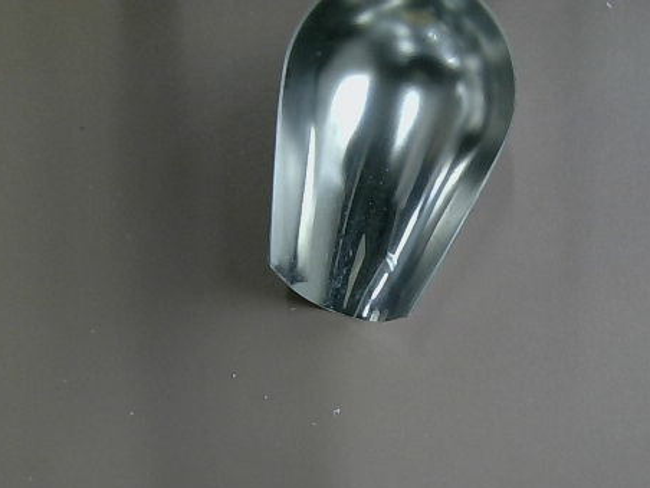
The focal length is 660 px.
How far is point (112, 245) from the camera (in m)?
0.321
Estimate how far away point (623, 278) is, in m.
0.315
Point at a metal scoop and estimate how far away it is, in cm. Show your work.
Pixel: (393, 159)
Endpoints: (275, 152), (493, 165)
Size in pixels = √((493 - 275)² + (165 - 152)²) = 218 px
True size ≈ 9.3 cm
Depth = focal length × true size / size in pixels = 660 × 9.3 / 218 = 28.2 cm
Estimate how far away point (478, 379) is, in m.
0.321
